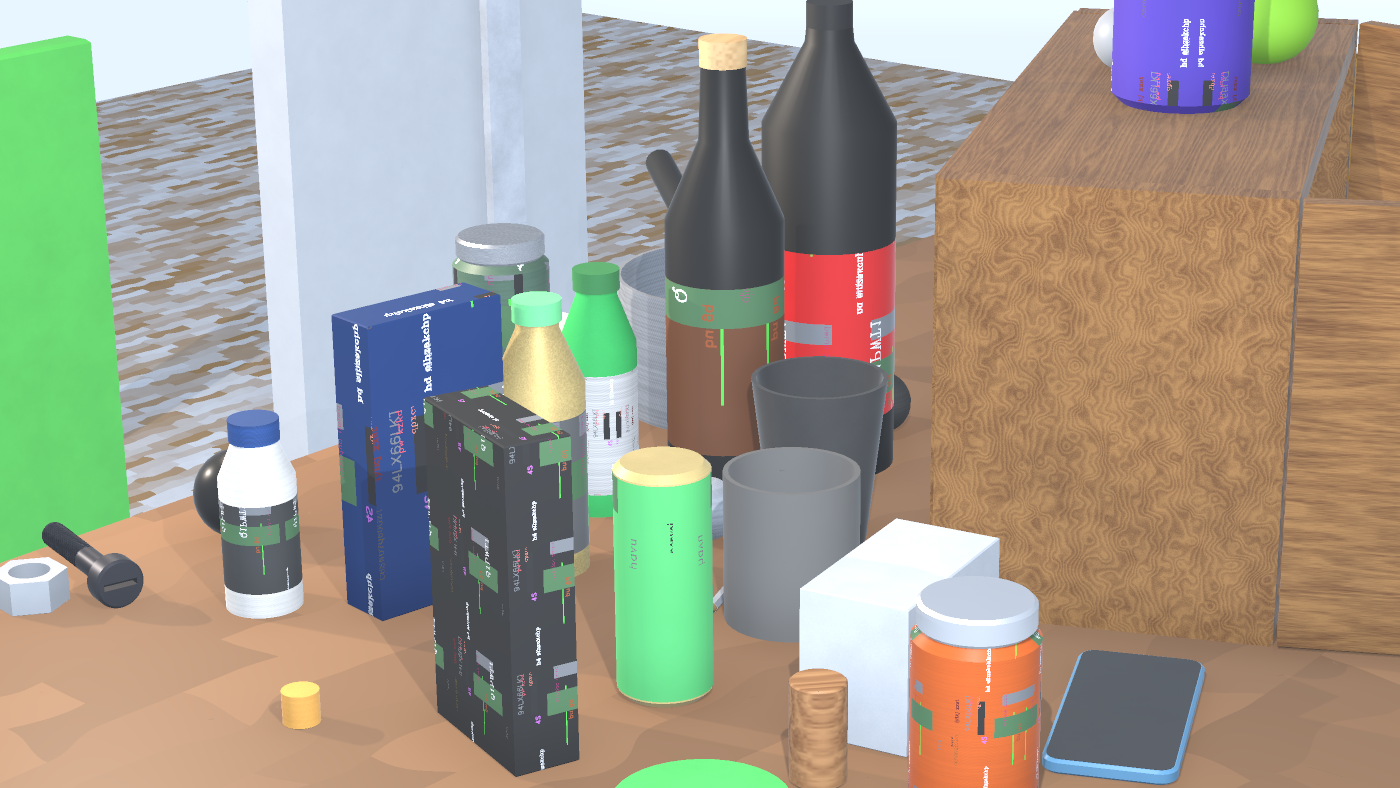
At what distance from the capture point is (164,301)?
5.244 metres

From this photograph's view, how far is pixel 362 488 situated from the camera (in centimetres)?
159.5

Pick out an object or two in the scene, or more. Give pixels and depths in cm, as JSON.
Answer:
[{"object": "bottle", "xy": [604, 375], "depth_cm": 173.6}, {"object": "cap", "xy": [300, 705], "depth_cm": 147.1}]

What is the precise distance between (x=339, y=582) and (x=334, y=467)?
0.203 metres

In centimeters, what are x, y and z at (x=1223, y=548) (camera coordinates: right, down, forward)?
(29.4, 8.7, 155.4)

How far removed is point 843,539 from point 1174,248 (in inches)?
9.77

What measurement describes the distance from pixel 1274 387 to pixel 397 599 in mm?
517

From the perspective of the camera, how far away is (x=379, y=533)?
159.4cm

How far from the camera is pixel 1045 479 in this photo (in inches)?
61.84

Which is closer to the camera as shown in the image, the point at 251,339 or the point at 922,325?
the point at 922,325

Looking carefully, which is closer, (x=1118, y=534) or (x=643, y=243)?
(x=1118, y=534)

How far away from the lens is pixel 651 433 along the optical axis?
1918mm

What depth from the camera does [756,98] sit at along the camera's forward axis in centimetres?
685.0

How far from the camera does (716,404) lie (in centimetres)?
174.5

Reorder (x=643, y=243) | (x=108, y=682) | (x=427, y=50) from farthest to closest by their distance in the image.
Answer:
(x=643, y=243), (x=427, y=50), (x=108, y=682)

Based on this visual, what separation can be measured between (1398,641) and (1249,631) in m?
0.082

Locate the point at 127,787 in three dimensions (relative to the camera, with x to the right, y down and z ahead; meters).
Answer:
(-0.293, 0.201, 1.413)

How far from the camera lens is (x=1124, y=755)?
55.80 inches
